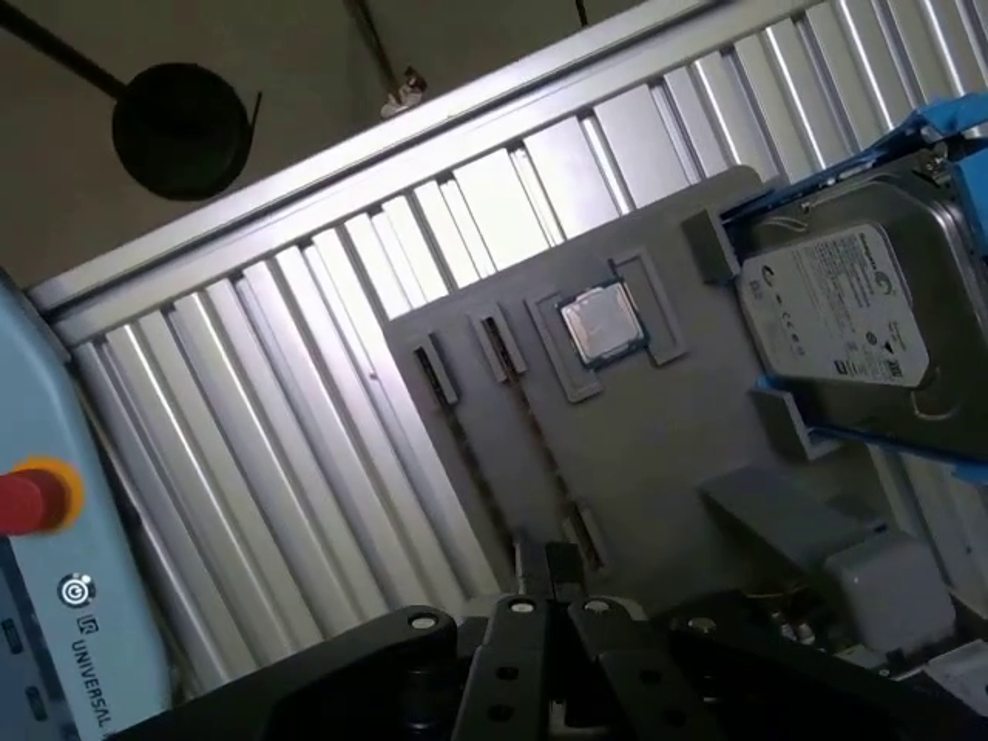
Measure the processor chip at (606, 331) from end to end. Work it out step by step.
Physical size ≈ 3.6 cm
Opposite edges: (589, 291), (618, 357)
Apparent size = √((618 - 589)² + (357 - 291)²) = 72 px
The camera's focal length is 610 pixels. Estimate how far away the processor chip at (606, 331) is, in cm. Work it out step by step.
Distance from the camera = focal length × physical size / apparent size = 610 × 3.6 / 72 = 30.5 cm
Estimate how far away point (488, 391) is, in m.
0.31
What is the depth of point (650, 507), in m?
0.32
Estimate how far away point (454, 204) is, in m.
0.32
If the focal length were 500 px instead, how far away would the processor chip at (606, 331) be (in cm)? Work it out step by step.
Distance from the camera = focal length × physical size / apparent size = 500 × 3.6 / 72 = 25.0 cm
